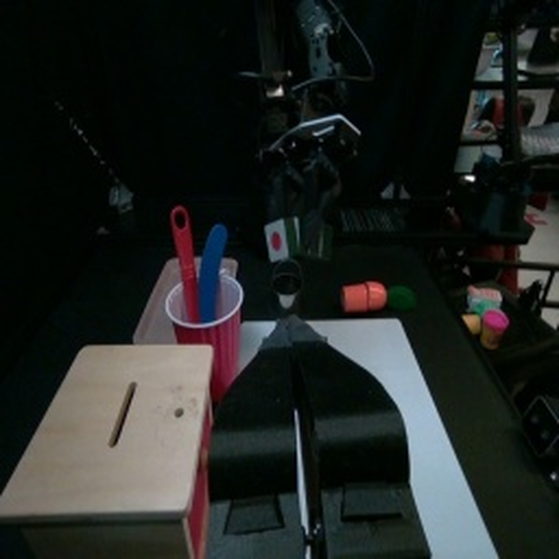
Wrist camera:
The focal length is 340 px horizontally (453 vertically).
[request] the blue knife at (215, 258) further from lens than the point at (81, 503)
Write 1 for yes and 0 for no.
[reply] 1
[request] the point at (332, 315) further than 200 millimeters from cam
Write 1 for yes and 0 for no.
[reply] 1
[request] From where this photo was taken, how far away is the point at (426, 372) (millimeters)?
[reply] 383 millimeters.
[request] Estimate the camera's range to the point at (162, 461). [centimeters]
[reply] 22.8 centimeters.
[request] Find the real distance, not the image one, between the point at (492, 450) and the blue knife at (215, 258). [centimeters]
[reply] 30.4 centimeters.
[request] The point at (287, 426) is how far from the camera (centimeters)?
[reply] 8.4 centimeters.
